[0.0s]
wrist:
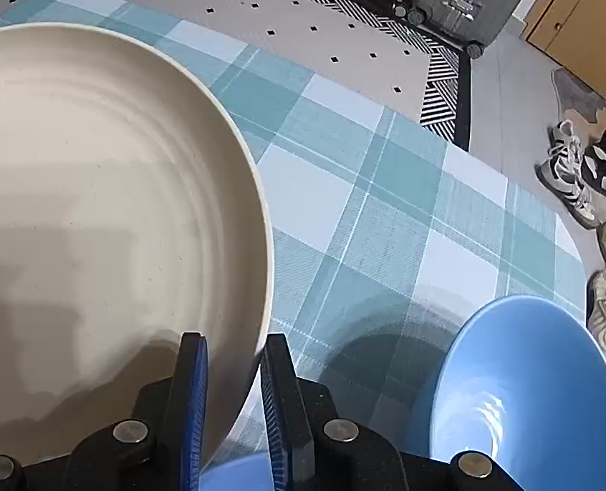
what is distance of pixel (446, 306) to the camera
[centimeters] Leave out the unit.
35.7

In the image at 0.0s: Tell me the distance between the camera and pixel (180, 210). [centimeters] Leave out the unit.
14.8

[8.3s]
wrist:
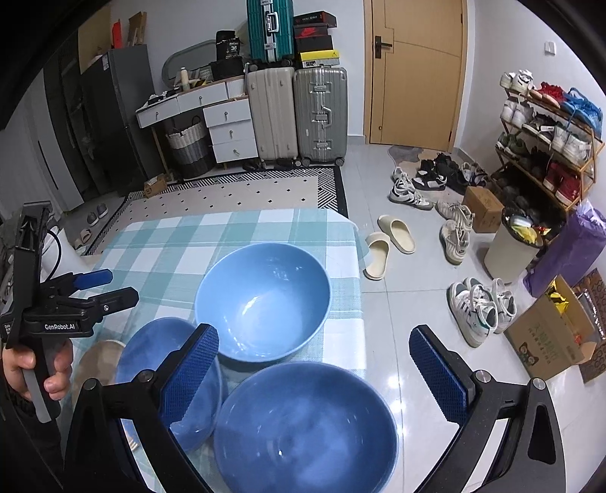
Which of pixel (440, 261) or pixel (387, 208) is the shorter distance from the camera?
pixel (440, 261)

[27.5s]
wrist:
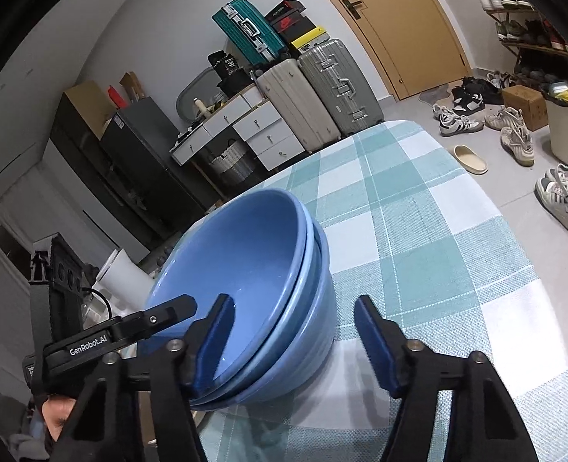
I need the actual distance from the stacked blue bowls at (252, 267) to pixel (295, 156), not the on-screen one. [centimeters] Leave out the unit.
191.1

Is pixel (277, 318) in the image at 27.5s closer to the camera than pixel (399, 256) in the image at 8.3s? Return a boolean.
True

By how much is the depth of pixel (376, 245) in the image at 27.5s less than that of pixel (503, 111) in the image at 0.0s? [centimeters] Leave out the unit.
122.5

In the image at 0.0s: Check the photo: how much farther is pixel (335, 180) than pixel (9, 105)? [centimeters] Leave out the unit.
24.2

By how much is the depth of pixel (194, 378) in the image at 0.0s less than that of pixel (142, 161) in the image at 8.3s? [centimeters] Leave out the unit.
153.9

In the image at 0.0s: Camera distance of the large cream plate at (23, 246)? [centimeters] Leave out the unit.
14.1

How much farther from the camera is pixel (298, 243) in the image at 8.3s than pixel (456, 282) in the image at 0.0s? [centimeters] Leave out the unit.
11.0

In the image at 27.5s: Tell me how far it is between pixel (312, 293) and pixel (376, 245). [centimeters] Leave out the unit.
14.8

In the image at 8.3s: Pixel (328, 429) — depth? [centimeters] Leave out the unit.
23.3

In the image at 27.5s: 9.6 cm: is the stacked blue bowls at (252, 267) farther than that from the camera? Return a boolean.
True

